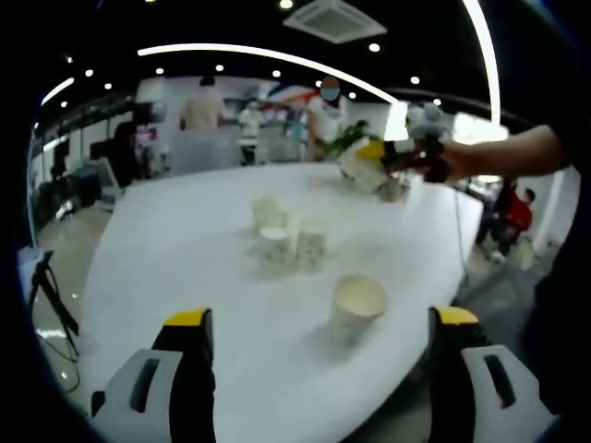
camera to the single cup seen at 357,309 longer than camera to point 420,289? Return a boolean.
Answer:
False
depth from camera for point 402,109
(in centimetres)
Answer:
Looks like 470.2 centimetres.
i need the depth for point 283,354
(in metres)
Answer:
Close to 0.217 metres.
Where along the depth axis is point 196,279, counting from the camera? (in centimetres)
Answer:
Maybe 30.6 centimetres.
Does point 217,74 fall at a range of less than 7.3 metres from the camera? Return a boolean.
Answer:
True
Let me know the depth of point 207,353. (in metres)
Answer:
Estimated at 0.070 metres.
